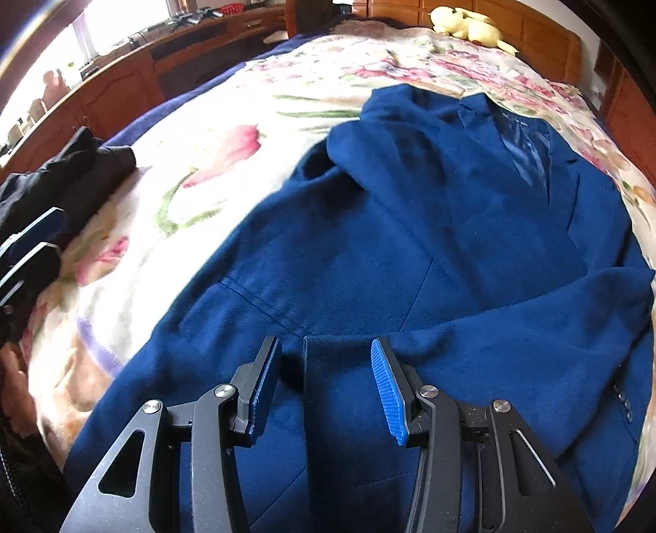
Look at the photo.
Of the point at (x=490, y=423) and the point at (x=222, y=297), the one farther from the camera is the point at (x=222, y=297).
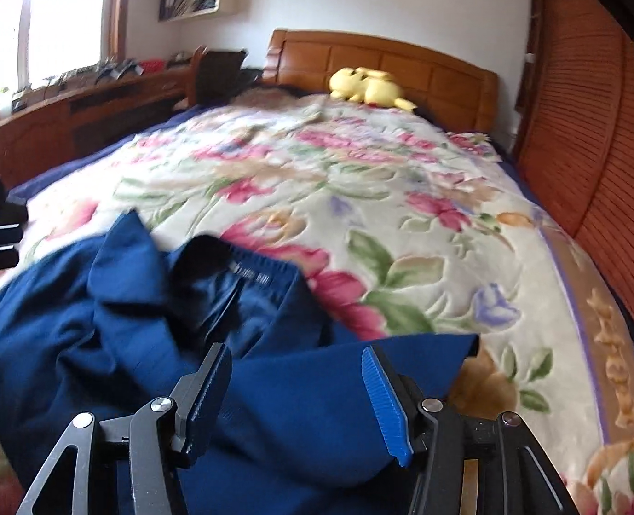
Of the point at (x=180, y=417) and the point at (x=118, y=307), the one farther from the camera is the point at (x=118, y=307).
